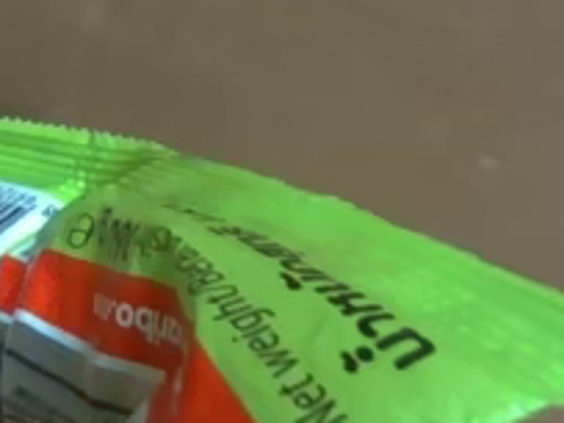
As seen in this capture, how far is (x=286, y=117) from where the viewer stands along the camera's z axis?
0.42 metres

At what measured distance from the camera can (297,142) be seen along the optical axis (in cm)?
43.4

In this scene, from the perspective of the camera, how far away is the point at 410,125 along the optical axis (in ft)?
1.37

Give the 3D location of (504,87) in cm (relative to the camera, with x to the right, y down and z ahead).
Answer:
(8.5, -5.0, 39.2)

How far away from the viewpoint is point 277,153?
443 millimetres

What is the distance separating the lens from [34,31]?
0.39 meters

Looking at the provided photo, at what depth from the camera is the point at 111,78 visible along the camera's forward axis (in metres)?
0.41

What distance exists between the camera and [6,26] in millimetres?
387

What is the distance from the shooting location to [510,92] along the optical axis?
15.48 inches

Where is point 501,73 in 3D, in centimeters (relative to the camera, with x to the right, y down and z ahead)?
(8.3, -5.5, 38.5)

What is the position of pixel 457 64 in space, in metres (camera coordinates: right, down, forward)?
(0.066, -0.059, 0.384)

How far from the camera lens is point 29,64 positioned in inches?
16.02
